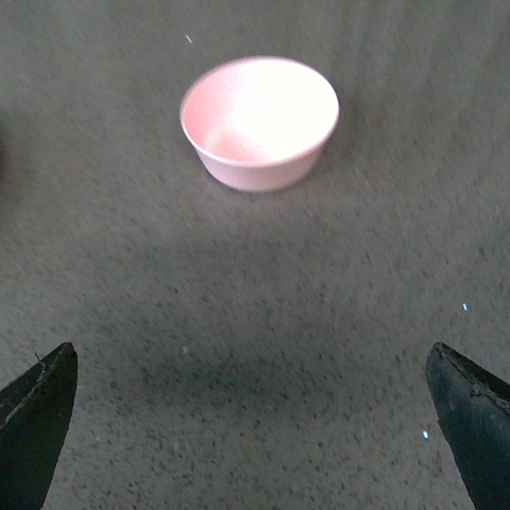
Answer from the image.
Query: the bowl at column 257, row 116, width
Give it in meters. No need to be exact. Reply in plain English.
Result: Edge to edge, the bowl at column 257, row 116 spans 0.12 meters.
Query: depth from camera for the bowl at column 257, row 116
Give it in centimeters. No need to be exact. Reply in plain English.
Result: The distance from the camera to the bowl at column 257, row 116 is 38 centimeters.
